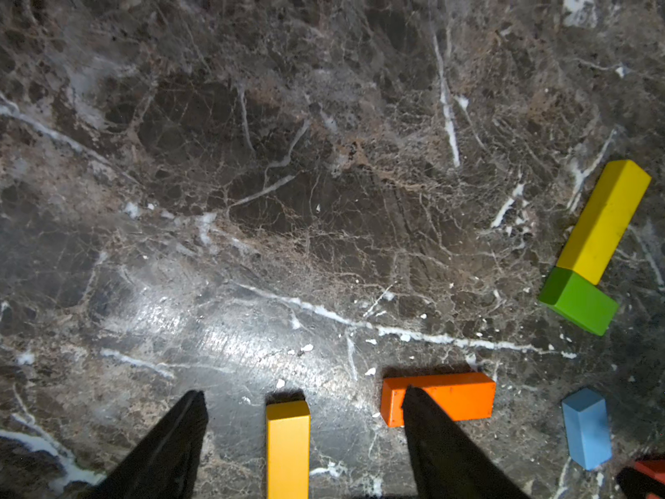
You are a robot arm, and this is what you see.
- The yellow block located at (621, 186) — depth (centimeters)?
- The yellow block located at (621, 186) sits about 21.6 cm away.
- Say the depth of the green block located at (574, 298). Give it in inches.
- Estimated at 8.7 in.
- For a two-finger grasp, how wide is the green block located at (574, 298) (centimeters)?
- Just about 3.2 cm.
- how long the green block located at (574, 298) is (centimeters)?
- 6.2 cm end to end.
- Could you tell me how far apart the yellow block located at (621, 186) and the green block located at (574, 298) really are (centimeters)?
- 8.9 cm
